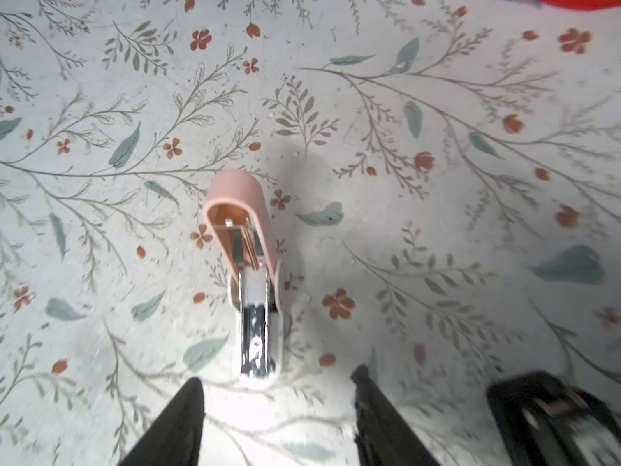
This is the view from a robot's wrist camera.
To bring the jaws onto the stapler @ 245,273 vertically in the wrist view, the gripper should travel 0.2 inches up.
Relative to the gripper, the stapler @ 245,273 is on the left.
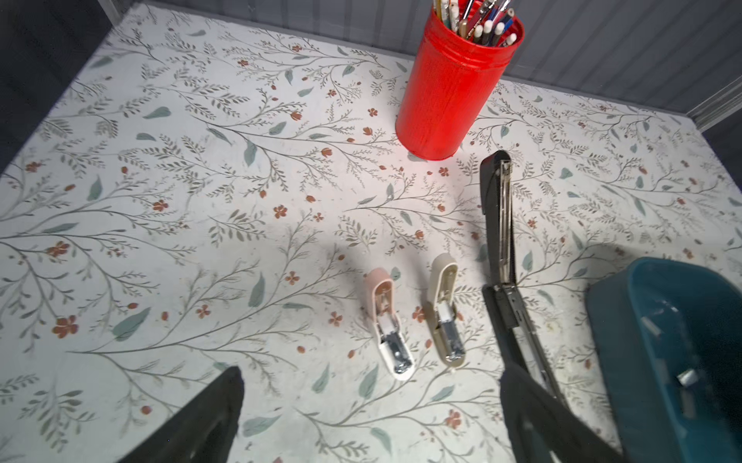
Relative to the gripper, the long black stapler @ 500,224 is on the right.
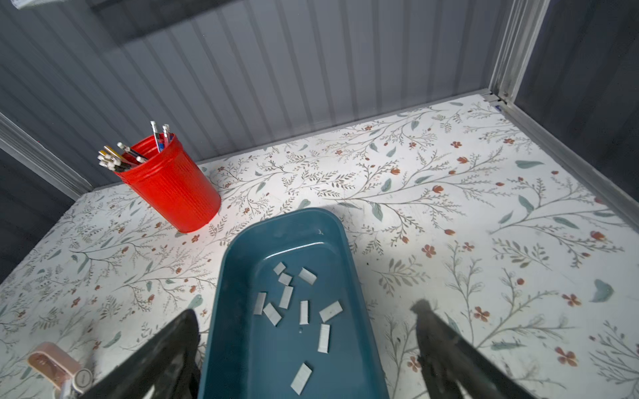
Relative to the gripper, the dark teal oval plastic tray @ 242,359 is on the left.
